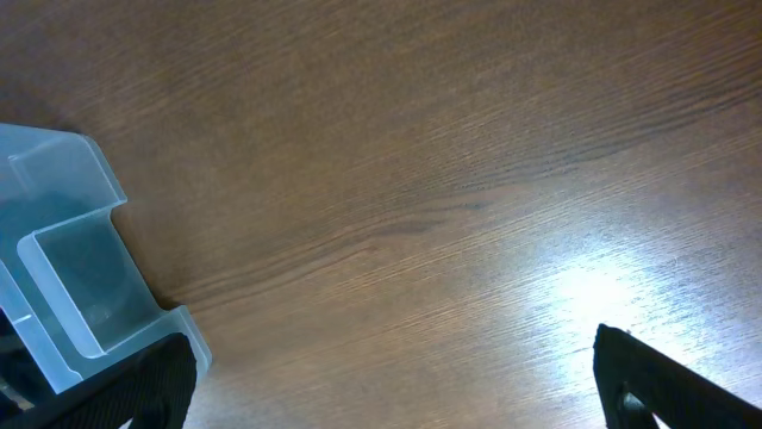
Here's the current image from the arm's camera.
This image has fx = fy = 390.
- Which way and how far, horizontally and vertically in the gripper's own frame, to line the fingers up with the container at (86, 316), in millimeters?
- left: 199 mm, down: 101 mm
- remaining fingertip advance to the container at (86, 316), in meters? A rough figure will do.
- 0.13 m
